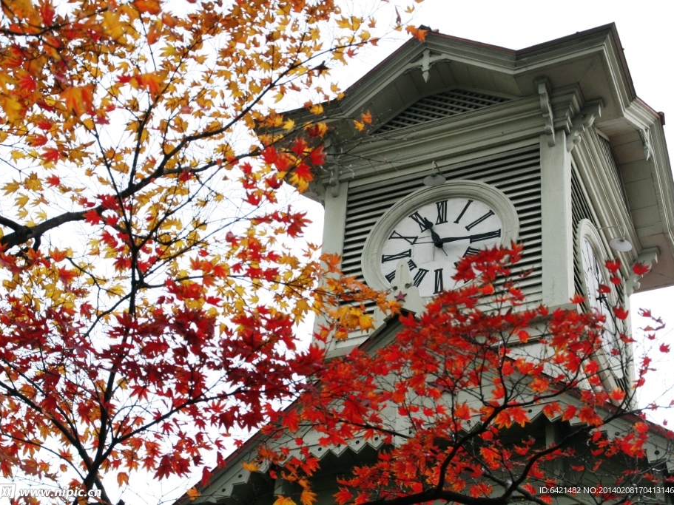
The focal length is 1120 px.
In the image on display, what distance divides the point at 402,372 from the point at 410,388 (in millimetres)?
414

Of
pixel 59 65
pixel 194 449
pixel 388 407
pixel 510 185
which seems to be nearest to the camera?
pixel 59 65

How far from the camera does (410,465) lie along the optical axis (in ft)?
33.8

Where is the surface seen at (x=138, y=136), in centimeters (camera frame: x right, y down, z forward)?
(-177, -103, 996)

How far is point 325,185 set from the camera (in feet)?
59.9

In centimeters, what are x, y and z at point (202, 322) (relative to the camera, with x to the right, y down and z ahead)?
(-115, 59, 953)

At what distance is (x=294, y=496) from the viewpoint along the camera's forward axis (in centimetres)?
1199

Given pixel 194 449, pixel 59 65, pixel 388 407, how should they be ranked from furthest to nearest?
1. pixel 388 407
2. pixel 194 449
3. pixel 59 65

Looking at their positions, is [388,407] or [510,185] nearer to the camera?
[388,407]

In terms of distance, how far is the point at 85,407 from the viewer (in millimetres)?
9577

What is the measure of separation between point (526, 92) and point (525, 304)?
4.08 metres

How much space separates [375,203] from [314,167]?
1135 millimetres

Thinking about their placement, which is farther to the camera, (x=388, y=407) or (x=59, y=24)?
(x=388, y=407)

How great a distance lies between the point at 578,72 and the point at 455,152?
7.29 ft

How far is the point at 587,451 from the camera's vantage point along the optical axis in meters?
11.2

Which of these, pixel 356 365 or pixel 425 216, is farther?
pixel 425 216

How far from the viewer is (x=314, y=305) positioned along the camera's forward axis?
12.2 m

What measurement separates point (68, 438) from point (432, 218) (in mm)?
9017

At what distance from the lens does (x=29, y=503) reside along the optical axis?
9.90m

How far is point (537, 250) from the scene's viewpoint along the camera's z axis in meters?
15.8

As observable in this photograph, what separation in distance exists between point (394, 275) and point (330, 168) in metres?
2.27

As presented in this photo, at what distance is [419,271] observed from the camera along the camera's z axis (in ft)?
54.3

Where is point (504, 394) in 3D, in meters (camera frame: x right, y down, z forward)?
(1.35, 1.14, 9.00)
